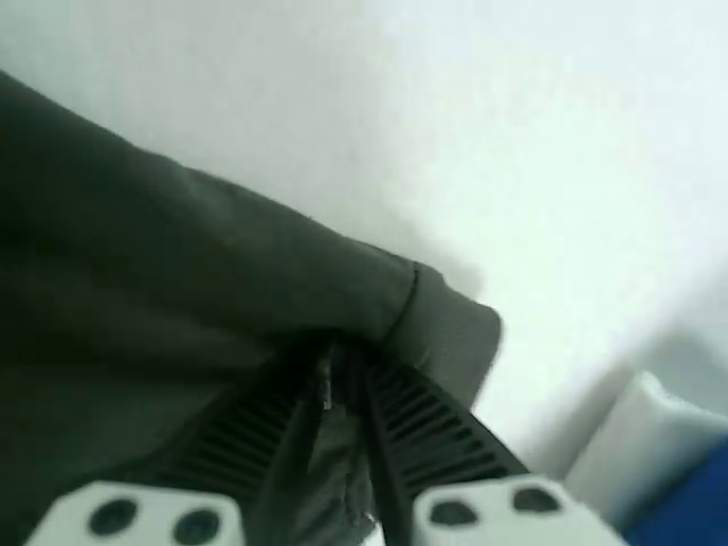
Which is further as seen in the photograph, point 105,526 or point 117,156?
point 117,156

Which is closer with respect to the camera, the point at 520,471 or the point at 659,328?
the point at 520,471

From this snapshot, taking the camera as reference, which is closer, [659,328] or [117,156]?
[117,156]

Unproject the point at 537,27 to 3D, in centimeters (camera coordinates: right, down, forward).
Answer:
(3.3, -5.1, 10.6)

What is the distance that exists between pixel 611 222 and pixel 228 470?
0.320ft

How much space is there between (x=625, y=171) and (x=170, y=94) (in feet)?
0.330

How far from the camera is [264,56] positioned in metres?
0.106

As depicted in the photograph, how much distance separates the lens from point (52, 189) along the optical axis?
0.103 meters

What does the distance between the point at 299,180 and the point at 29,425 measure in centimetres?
8.6

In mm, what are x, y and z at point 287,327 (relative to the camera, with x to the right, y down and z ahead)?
(-21, 13, 120)

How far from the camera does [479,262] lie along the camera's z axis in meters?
0.122

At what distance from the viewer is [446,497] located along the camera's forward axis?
0.076 m

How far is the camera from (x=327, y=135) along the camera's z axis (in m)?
0.111

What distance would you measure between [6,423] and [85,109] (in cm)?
7.5

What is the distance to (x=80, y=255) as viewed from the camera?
109mm

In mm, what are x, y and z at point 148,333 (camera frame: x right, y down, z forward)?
(-52, 14, 117)

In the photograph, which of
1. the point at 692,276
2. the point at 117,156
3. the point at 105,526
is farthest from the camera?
the point at 692,276

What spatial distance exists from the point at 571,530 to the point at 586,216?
0.238 ft

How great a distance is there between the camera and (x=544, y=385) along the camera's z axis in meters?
0.133

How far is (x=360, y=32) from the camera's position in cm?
10.5

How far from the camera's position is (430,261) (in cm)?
12.1

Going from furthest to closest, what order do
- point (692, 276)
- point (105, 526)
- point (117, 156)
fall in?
point (692, 276)
point (117, 156)
point (105, 526)

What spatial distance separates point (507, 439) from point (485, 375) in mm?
22
